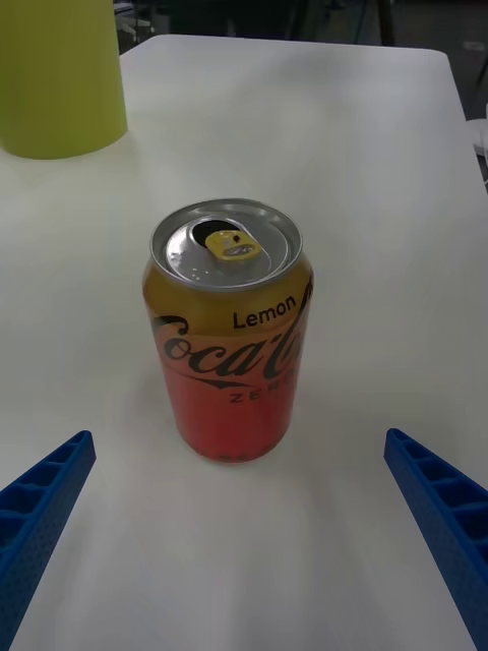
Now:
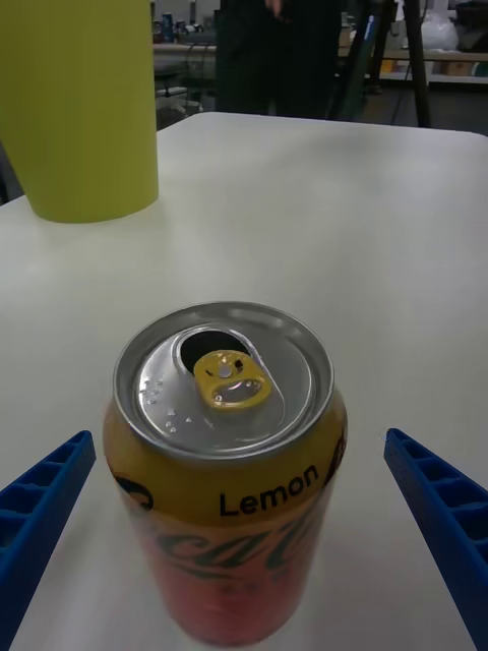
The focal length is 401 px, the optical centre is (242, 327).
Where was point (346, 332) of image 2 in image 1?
[314, 242]
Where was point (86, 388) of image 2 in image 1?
[95, 302]
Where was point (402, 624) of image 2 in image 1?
[360, 437]
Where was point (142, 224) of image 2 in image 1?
[118, 157]
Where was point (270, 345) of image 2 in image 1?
[257, 225]
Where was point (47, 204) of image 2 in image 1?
[20, 142]
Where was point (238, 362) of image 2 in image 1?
[236, 237]
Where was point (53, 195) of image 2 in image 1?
[26, 132]
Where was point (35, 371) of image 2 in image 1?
[46, 293]
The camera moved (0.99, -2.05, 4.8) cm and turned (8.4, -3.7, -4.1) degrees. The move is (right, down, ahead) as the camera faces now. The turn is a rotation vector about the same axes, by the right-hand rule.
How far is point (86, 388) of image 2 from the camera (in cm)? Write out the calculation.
In image 1: (95, 302)
Lens distortion: small
Corrected for the turn = (95, 302) rotated by (-8.4, 3.7, 4.1) degrees = (124, 351)
Disparity in x = 124 - 86 = 38 px
Pixels from centre = 124 - 242 = -118 px
Depth = (focal length * move right - pixels from centre * move ahead) / disparity = (401 * 0.99 - (-118) * 4.8) / 38 = (396.99 - (-566.4)) / 38 = 963.39 / 38 = 25.4 cm
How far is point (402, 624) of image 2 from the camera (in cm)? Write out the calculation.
In image 1: (360, 437)
Lens distortion: small
Corrected for the turn = (360, 437) rotated by (-8.4, 3.7, 4.1) degrees = (385, 517)
Disparity in y = 517 - 624 = -107 px
Pixels from centre = 517 - 327 = 190 px
Depth = (focal length * move down - pixels from centre * move ahead) / disparity = (401 * (-2.05) - 190 * 4.8) / (-107) = (-822.05 - 912) / (-107) = -1734.05 / (-107) = 16.2 cm
